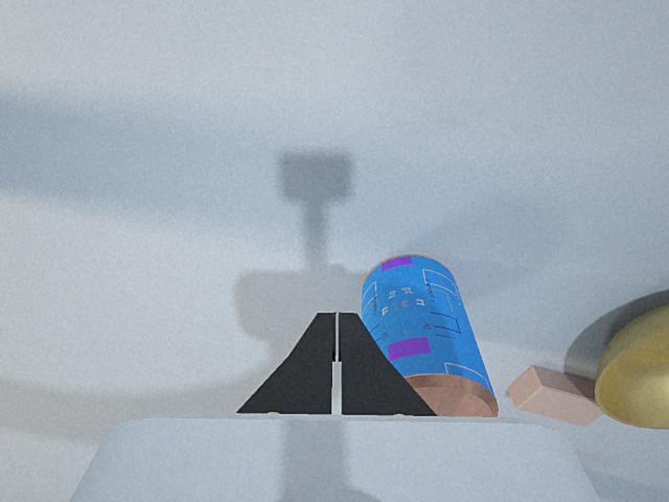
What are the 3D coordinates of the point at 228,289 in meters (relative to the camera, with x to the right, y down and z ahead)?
(-0.089, 0.032, 0.294)

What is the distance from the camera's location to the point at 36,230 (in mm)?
272

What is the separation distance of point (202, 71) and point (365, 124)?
98 mm

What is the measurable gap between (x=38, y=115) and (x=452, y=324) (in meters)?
0.285

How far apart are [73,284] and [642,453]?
61.5 cm

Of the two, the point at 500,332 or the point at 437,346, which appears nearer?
the point at 437,346

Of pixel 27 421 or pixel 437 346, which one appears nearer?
pixel 437 346

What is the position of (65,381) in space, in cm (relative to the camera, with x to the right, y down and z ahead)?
(-29.6, 14.3, 38.7)

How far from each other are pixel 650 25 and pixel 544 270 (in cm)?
15.5

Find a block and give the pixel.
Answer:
(555, 396)

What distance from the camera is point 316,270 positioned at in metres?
0.277

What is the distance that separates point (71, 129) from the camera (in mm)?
224

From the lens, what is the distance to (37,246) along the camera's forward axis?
0.920 ft

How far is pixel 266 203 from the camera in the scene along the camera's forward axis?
0.807 feet

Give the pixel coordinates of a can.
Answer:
(428, 335)

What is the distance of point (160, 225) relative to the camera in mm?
262

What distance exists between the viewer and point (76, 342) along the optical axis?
0.347 metres

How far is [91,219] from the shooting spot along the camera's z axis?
0.262m
